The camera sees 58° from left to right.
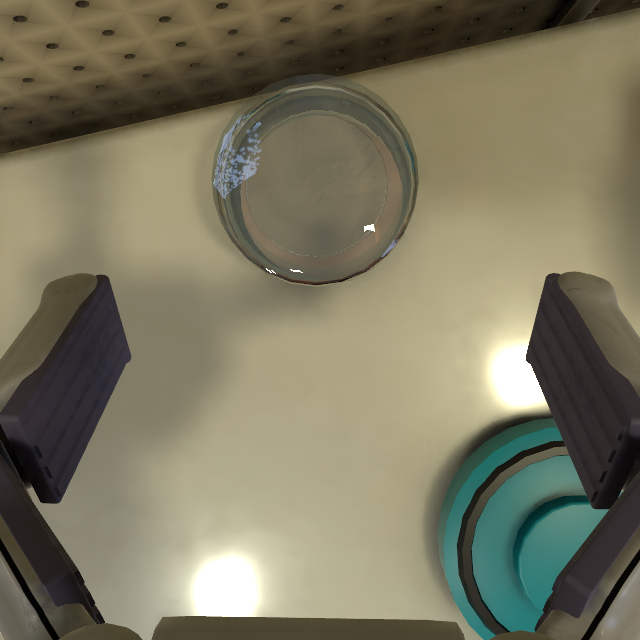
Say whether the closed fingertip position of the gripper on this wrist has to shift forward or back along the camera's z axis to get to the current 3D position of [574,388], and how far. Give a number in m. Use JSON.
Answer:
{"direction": "back", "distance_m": 0.024}

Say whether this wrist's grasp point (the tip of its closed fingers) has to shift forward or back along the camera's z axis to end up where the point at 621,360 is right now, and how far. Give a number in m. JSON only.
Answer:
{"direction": "back", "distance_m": 0.034}

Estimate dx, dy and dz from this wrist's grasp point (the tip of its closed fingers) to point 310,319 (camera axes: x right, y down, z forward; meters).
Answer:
(-0.006, 0.001, 0.168)

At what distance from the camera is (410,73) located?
0.971ft

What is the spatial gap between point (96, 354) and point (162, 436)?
0.651ft

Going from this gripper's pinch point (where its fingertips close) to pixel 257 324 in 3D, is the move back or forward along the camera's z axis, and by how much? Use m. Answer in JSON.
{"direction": "forward", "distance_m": 0.169}

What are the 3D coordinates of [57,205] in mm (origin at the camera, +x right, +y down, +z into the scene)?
(-138, -60, 306)

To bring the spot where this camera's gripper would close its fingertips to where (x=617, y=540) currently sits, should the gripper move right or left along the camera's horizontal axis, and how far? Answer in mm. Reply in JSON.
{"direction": "right", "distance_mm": 38}

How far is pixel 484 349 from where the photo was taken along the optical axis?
30.1 cm

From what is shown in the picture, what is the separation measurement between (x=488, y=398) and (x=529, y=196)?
0.11 metres

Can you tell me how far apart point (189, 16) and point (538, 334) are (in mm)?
211

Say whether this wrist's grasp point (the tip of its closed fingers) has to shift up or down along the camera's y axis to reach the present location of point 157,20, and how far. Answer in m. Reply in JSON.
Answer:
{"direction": "up", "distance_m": 0.128}

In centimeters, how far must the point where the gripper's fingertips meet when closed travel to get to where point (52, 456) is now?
6.4

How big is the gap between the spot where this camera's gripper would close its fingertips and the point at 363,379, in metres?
0.17

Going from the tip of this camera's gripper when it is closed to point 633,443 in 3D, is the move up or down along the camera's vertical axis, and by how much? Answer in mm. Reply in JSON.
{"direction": "down", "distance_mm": 21}

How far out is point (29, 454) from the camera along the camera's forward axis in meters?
0.10

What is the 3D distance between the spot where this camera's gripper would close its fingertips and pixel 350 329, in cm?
16.8

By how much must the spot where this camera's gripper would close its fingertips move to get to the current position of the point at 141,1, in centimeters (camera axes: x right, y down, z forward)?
(-7.3, -12.7, 9.8)

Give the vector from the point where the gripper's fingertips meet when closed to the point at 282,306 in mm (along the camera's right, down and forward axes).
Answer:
(-21, -6, 168)

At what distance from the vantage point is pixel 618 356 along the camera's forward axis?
0.10 m
